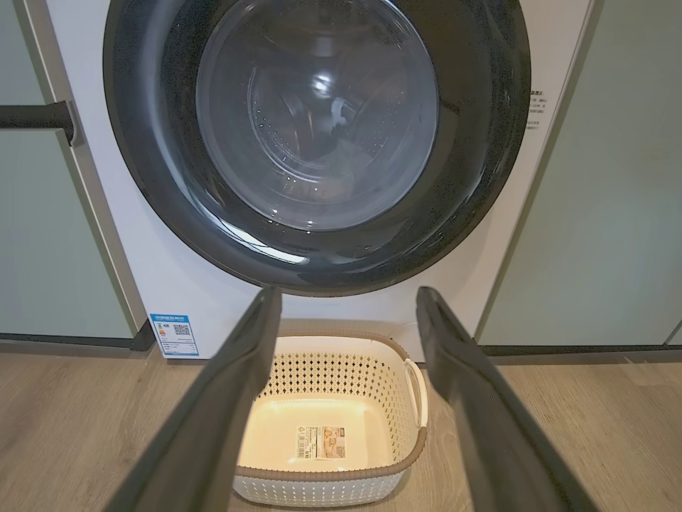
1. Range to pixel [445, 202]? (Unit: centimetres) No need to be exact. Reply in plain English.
Pixel [445, 202] is at a depth of 45cm.
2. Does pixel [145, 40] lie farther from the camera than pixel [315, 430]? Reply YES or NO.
NO
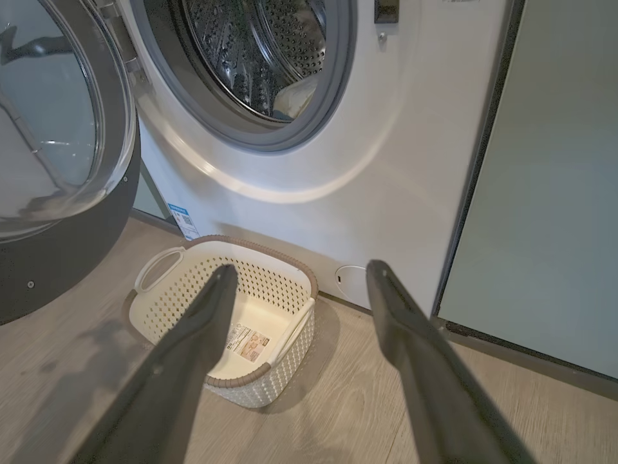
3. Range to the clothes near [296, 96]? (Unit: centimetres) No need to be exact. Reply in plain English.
The clothes near [296, 96] is at a depth of 57cm.
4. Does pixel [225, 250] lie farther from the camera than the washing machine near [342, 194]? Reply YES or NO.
YES
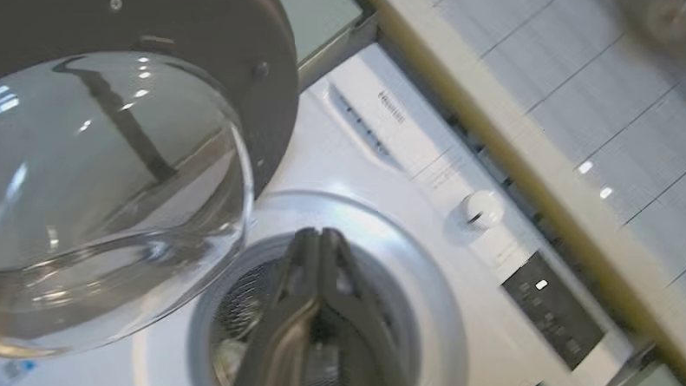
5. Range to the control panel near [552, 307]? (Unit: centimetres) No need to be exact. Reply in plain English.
The control panel near [552, 307] is at a depth of 59cm.
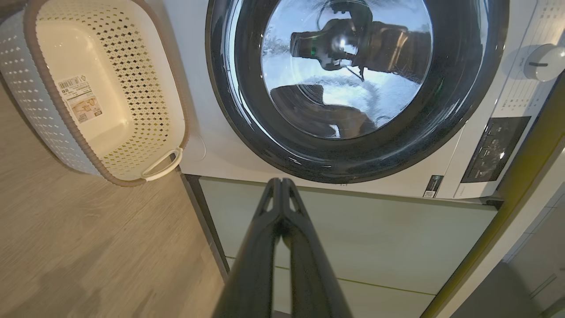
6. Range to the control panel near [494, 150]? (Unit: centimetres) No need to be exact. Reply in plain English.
The control panel near [494, 150] is at a depth of 41cm.
